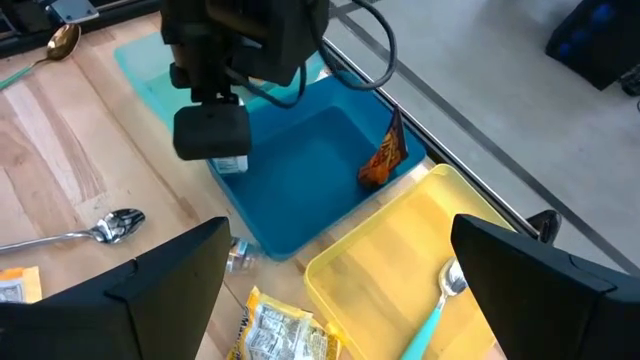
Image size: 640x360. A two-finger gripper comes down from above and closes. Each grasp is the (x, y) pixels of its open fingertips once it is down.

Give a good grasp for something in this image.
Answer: [[114, 208], [128, 248]]

